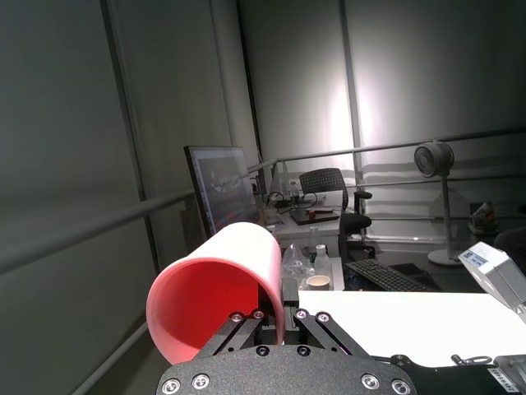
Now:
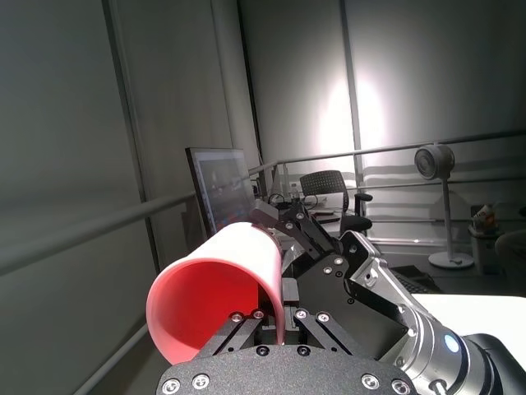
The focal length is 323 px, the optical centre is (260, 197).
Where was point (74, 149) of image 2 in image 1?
[72, 148]
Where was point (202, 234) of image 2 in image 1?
[201, 232]
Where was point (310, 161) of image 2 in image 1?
[309, 159]
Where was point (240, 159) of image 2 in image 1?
[239, 157]
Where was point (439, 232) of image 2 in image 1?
[438, 230]
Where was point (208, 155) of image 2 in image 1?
[207, 154]
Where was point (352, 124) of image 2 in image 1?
[352, 122]
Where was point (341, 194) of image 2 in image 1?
[340, 192]
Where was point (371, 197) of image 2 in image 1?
[370, 195]
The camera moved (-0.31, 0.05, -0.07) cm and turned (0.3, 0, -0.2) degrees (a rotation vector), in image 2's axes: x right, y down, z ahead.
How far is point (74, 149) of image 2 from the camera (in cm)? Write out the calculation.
Match in image 1: (72, 148)
Lens distortion: small
Without the rotation = (72, 148) rotated by (-0.3, 0, 0.2) degrees = (72, 149)
Parallax in x = 72 - 74 = -2 px, too small to triangulate
Depth by eye ≈ 103.2 cm
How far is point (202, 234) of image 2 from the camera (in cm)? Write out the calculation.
Match in image 1: (201, 232)
Lens distortion: small
Without the rotation = (201, 232) rotated by (-0.3, 0, 0.2) degrees = (201, 234)
Parallax in x = 201 - 202 = -1 px, too small to triangulate
Depth by eye ≈ 147.1 cm
